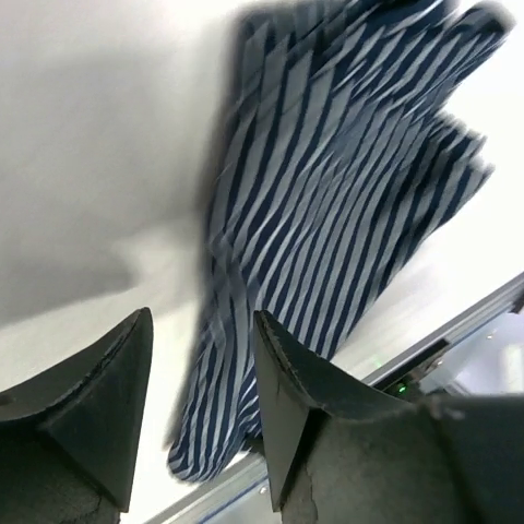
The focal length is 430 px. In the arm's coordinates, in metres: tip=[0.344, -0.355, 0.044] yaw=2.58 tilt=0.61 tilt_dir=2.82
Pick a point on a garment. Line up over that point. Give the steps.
Garment: at (347, 164)
Where the gripper would land: (168, 273)
Offset right in the picture ≈ 0.078 m
Offset up in the picture ≈ 0.028 m
Picture right, in the arm's axes = (cos(yaw), sin(yaw)) = (cos(2.58), sin(2.58)) = (-0.846, 0.533)
Picture up, in the arm's axes = (-sin(yaw), cos(yaw)) = (-0.533, -0.846)
Move = offset right × picture right + offset up × picture up = 0.078 × (-0.846, 0.533) + 0.028 × (-0.533, -0.846) = (-0.081, 0.018) m
Goal = tip + move = (0.344, -0.355) + (-0.081, 0.018) = (0.263, -0.337) m
Length of the move = √((-0.081)² + 0.018²) = 0.083 m
Lined up before moving (within 0.02 m)? 0.083 ≥ 0.02, so no
